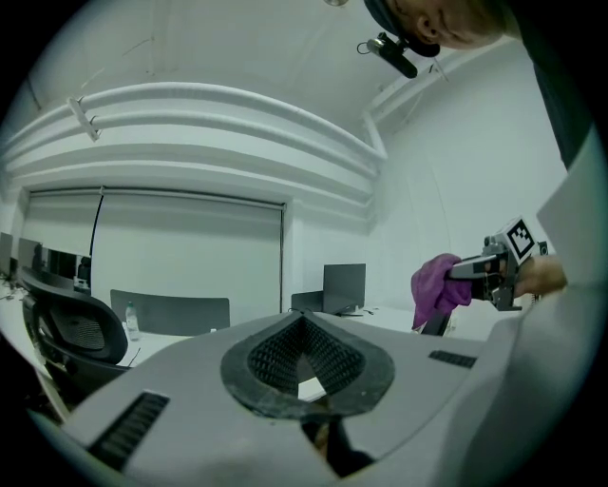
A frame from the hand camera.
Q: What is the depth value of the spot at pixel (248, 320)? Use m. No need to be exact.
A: about 1.06 meters
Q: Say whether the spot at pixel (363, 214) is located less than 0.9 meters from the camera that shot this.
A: no
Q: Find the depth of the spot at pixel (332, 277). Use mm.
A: about 970 millimeters
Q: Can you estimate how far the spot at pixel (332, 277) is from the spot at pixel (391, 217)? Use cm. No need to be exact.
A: about 108 centimeters
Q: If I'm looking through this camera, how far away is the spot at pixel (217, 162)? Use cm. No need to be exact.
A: about 93 centimeters
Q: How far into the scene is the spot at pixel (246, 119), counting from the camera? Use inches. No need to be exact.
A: about 40 inches
